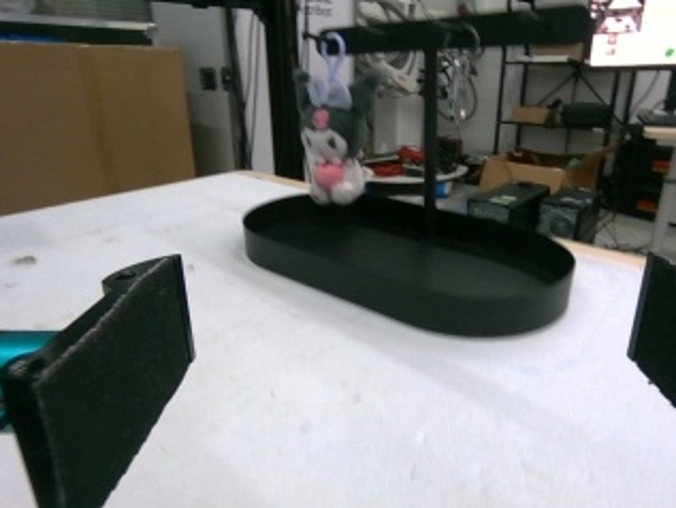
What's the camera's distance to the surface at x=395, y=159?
3.062 metres

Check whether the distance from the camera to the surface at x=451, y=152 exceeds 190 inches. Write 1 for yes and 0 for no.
0

